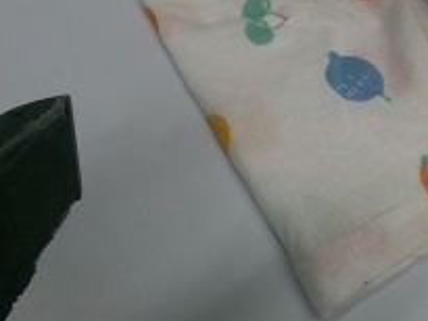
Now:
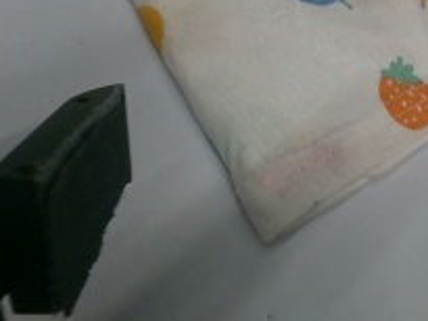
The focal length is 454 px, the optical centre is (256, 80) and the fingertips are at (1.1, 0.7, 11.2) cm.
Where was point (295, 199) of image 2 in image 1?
[346, 278]
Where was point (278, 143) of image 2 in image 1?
[330, 228]
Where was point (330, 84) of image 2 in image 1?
[375, 172]
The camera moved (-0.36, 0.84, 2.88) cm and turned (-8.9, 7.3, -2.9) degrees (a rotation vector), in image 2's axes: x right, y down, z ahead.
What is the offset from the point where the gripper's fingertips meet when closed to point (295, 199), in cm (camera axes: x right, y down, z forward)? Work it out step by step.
In image 1: (346, 278)
Lens distortion: small
Without the rotation = (346, 278) rotated by (8.9, -7.3, 2.9) degrees = (276, 199)
Parallax in x = 276 - 295 = -19 px
Pixels from centre = 276 - 256 = 20 px
Depth = (focal length * move right - pixels from centre * move ahead) / parallax = (454 * (-0.36) - 20 * 2.88) / (-19) = (-163.44 - 57.6) / (-19) = -221.04 / (-19) = 11.6 cm
Right of the camera = (x - centre x) * depth / focal length = (295 - 256) * 11.6 / 454 = 1.0 cm
Down from the camera = (y - centre y) * depth / focal length = (199 - 80) * 11.6 / 454 = 3.0 cm
Offset = (right, down, depth) - fingertips = (1.0, 3.0, 11.6) - (1.1, 0.7, 11.2) = (-0.1, 2.3, 0.4) cm
Between the fingers? no
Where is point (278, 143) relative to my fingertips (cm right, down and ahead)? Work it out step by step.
In image 1: (330, 228)
Lens distortion: small
Without the rotation = (330, 228) rotated by (8.9, -7.3, 2.9) degrees = (264, 154)
Parallax in x = 264 - 278 = -14 px
Pixels from centre = 264 - 256 = 8 px
Depth = (focal length * move right - pixels from centre * move ahead) / parallax = (454 * (-0.36) - 8 * 2.88) / (-14) = (-163.44 - 23.04) / (-14) = -186.48 / (-14) = 13.3 cm
Right of the camera = (x - centre x) * depth / focal length = (278 - 256) * 13.3 / 454 = 0.6 cm
Down from the camera = (y - centre y) * depth / focal length = (143 - 80) * 13.3 / 454 = 1.8 cm
Offset = (right, down, depth) - fingertips = (0.6, 1.8, 13.3) - (1.1, 0.7, 11.2) = (-0.5, 1.1, 2.1) cm
Between the fingers? no
